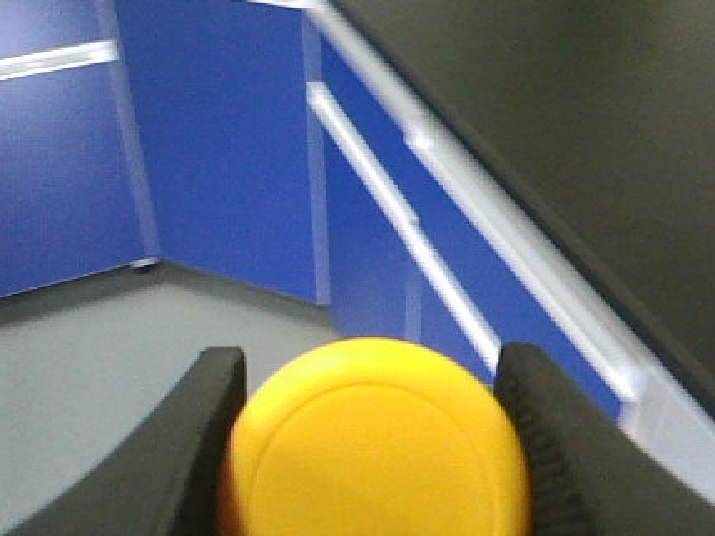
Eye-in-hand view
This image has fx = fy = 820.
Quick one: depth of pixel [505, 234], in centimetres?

70.9 cm

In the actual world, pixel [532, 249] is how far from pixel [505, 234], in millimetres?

48 mm

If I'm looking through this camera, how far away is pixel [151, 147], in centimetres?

147.9 cm

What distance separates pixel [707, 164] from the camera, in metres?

0.624 m

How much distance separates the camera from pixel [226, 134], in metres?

1.373 m

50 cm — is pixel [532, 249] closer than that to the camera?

No

